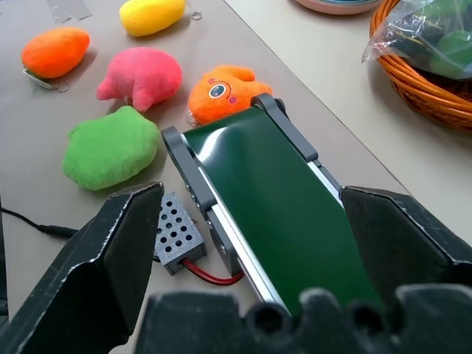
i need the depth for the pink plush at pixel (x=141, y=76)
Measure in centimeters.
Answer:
Somewhere near 32.9 cm.
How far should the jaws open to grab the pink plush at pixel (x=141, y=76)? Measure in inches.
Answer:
About 3.5 in across.
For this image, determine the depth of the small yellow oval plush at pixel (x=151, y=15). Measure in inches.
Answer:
Maybe 16.8 in.
